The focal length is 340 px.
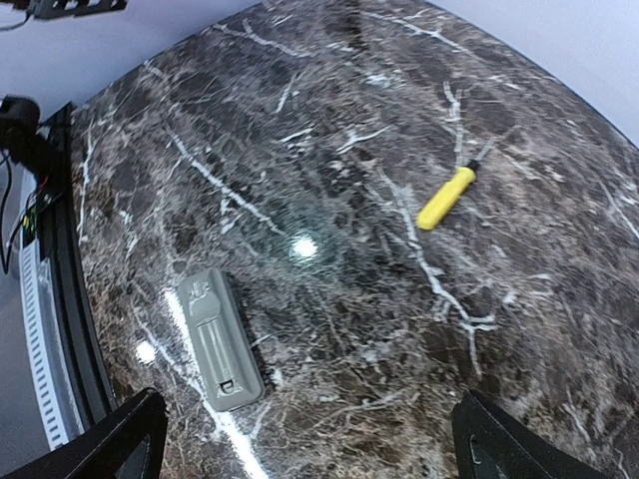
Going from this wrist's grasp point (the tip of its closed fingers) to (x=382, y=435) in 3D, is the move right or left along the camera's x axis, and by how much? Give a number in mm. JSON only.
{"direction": "right", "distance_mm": 58}

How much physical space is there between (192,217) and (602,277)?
44.6 cm

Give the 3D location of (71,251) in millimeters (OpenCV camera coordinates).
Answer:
(-320, 15, 382)

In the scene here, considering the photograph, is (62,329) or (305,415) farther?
(62,329)

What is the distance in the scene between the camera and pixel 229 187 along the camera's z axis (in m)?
0.379

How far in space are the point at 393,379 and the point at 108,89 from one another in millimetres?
701

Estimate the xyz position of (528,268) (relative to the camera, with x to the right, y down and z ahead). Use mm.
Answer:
(207, 27, 278)

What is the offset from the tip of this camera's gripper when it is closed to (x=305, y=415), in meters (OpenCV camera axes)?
(-0.005, 0.093, 0.165)

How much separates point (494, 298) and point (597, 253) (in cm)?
13.7

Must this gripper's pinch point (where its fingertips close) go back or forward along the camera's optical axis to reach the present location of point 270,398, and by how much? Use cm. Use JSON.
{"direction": "forward", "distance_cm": 17.6}

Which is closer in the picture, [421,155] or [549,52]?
[421,155]

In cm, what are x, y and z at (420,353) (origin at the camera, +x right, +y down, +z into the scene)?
(9.3, 9.5, 26.6)

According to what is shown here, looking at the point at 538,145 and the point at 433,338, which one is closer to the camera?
the point at 433,338

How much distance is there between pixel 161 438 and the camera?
87 mm

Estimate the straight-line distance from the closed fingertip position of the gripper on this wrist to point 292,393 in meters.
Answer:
0.192

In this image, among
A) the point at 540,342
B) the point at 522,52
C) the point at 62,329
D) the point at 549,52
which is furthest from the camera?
the point at 522,52

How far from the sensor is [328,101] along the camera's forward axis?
416mm

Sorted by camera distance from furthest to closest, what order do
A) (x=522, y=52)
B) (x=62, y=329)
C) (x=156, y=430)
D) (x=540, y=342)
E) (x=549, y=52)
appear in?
(x=522, y=52)
(x=549, y=52)
(x=62, y=329)
(x=540, y=342)
(x=156, y=430)

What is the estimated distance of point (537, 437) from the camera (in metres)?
0.061

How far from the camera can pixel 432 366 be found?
0.849ft

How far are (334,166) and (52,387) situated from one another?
0.423m

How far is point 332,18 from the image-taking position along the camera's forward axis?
521 mm

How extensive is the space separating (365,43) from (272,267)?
0.381 m

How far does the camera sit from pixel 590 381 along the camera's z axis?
0.219 metres

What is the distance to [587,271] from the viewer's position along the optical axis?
26.2 centimetres

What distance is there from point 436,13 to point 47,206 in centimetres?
73.3

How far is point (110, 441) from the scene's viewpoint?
61 millimetres
